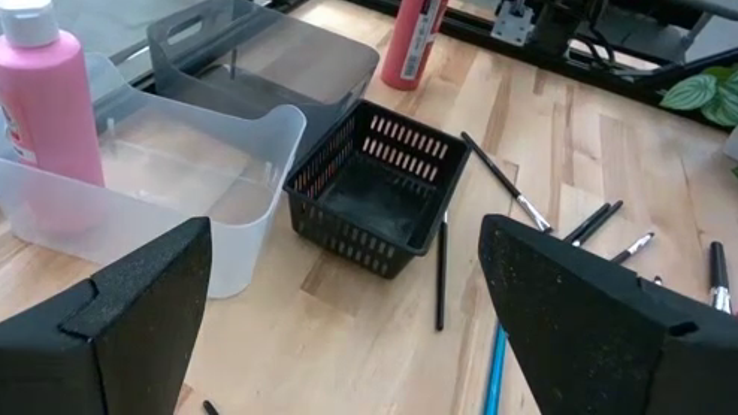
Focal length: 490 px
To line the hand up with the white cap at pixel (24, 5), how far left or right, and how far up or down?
The offset is 15.6 centimeters to the left and 4.1 centimeters up.
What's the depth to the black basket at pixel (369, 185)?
Somewhere near 44.3 centimeters.
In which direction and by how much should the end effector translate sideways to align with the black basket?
It comes to 5.0 centimeters to the right.
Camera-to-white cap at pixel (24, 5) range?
About 25.1 centimeters.
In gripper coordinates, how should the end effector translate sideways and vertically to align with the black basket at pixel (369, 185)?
The alignment correction needed for the black basket at pixel (369, 185) in gripper coordinates is 5.0 centimeters to the right and 12.6 centimeters down.
